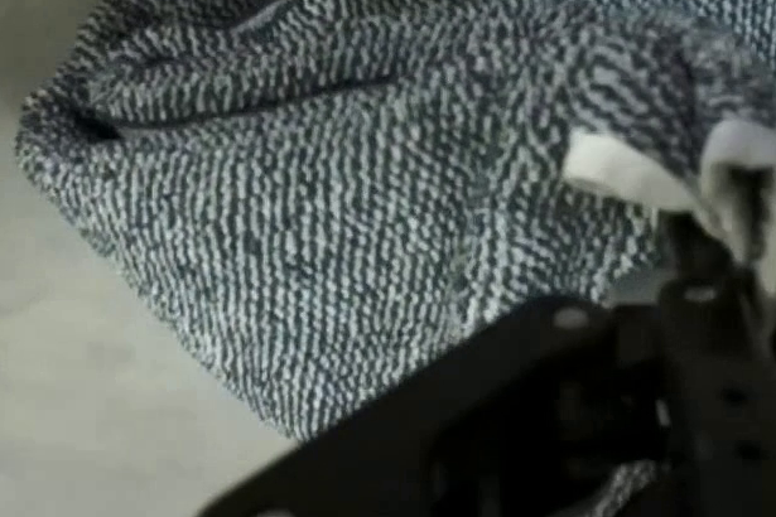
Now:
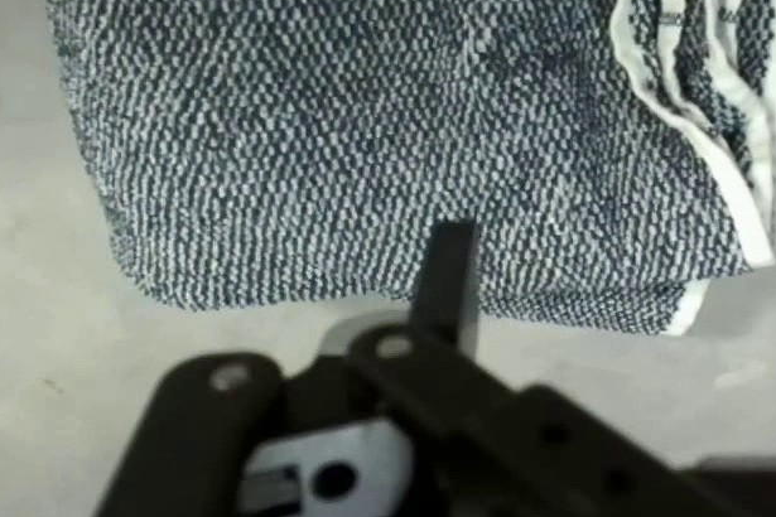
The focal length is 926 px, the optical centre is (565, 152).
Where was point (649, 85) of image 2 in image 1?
moved
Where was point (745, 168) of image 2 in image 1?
moved
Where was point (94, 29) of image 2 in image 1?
moved
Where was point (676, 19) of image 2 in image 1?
moved
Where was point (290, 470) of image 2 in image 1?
on the gripper
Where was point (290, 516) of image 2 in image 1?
on the gripper
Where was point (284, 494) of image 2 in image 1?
on the gripper
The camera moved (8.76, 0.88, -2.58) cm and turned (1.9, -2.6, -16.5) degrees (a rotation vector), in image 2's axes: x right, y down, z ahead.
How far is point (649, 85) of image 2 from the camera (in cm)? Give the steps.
Same point in image 1: it moved, so can't triangulate
Depth by eye ≈ 26.4 cm
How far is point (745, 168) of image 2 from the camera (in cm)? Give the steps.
Same point in image 1: it moved, so can't triangulate
Depth by eye ≈ 27.6 cm
